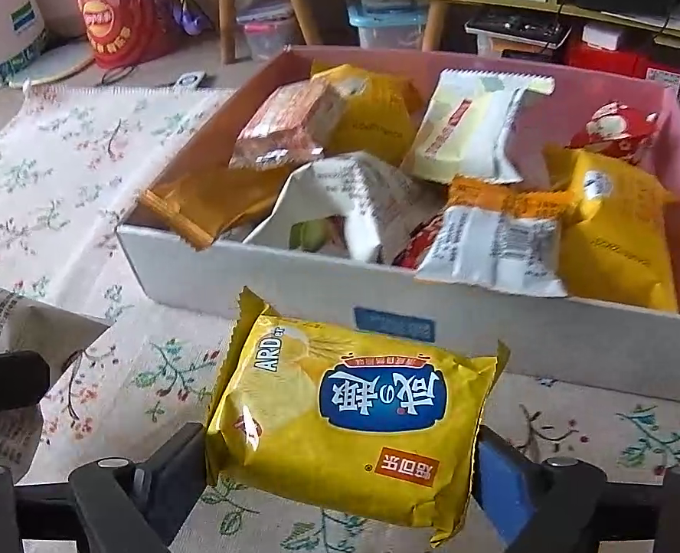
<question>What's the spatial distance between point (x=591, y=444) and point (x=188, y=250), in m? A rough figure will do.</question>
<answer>0.17 m</answer>
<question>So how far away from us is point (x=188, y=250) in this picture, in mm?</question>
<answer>221 mm</answer>
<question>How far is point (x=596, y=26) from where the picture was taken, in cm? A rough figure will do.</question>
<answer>89 cm</answer>
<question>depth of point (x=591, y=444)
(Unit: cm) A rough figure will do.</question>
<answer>19 cm</answer>
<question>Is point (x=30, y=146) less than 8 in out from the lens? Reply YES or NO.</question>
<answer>NO</answer>
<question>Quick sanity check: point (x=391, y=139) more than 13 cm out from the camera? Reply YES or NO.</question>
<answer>YES</answer>
